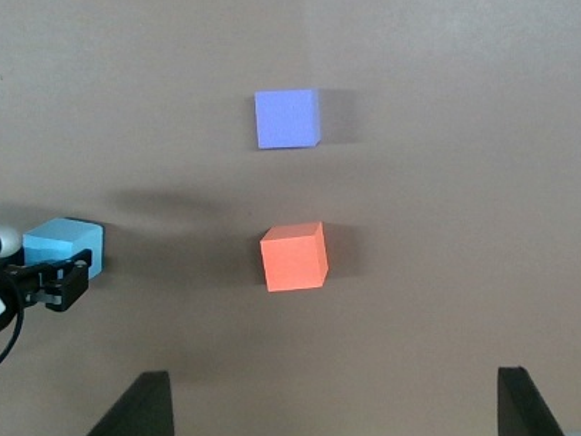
Q1. Question for the scene: gripper goes 1 meter ahead in its facing direction — is the blue block located at (287, 113) still beyond it?
Options: Yes | No
A1. No

Q2. In the wrist camera, up or down from the end effector centerline, how far is the blue block located at (287, 113)?
Options: 0.077 meters down | 0.077 meters up
A2. 0.077 meters up

Q3. Which way to the blue block located at (287, 113) from the tool tip, left or right?
Options: right | left
A3. left

